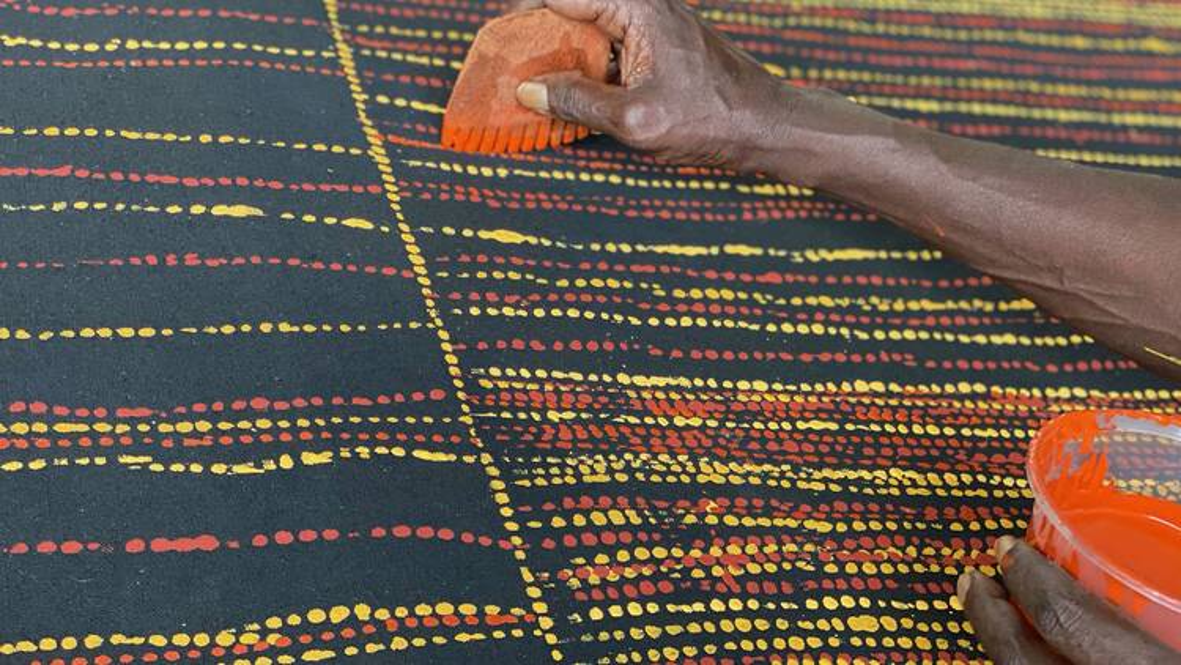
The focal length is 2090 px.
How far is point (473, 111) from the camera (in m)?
1.21
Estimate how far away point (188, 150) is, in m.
1.16
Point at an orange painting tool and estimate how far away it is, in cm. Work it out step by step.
Pixel: (512, 66)
Edges: (447, 147), (581, 22)
Apparent span = sqrt((581 - 447)^2 + (147 - 22)^2) = 183 px
True span: about 10.5 cm
Depth = focal length * true span / apparent span = 2090 * 10.5 / 183 = 119.9 cm
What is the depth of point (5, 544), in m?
1.01
